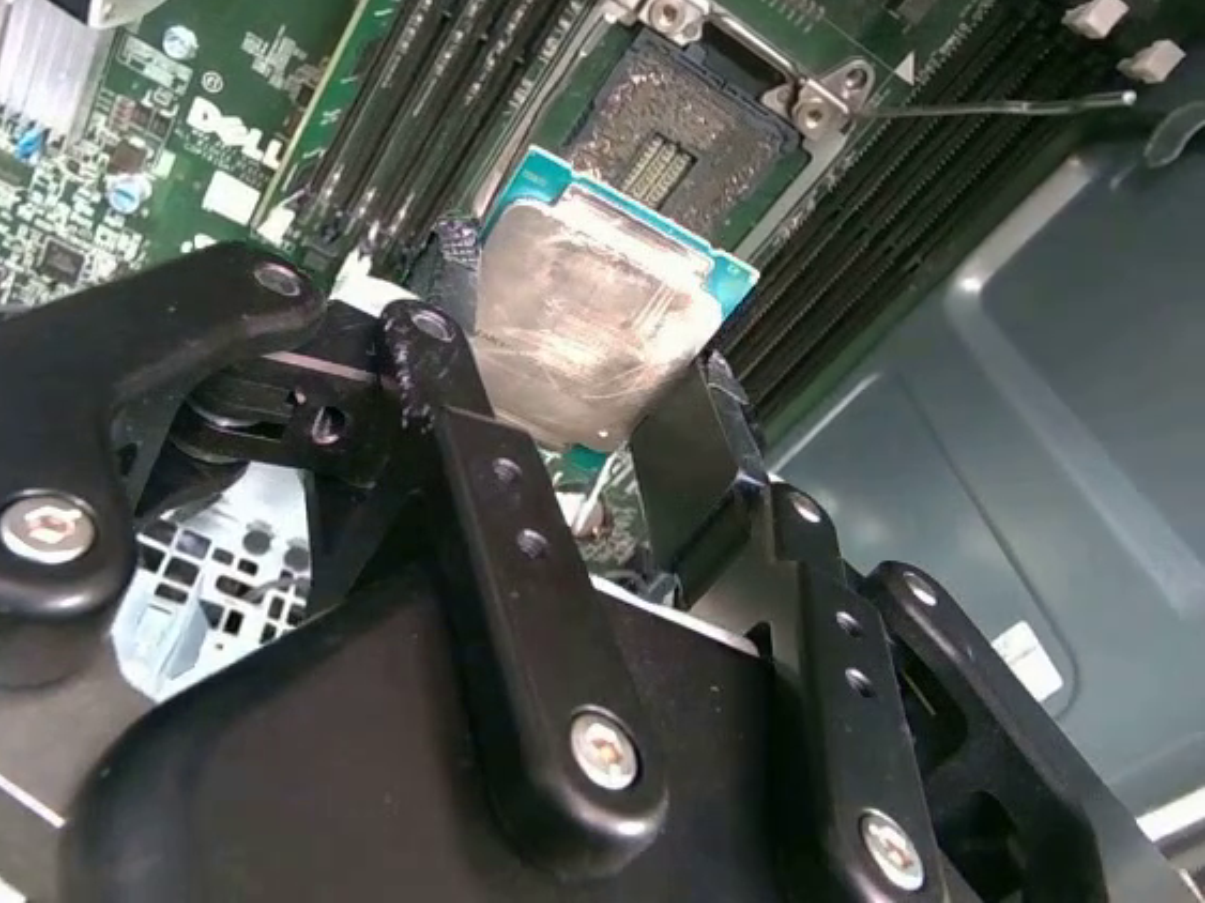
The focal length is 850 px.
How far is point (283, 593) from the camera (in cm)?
31.9
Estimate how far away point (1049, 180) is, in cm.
22.9
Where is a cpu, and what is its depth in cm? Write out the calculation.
Position in the image: (585, 315)
Edge pixels: (479, 259), (676, 371)
Size in the image = sqrt((676 - 479)**2 + (371 - 259)**2) = 227 px
Actual size ~ 3.9 cm
Distance = focal length * actual size / size in the image = 850 * 3.9 / 227 = 14.6 cm
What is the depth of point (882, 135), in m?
0.222
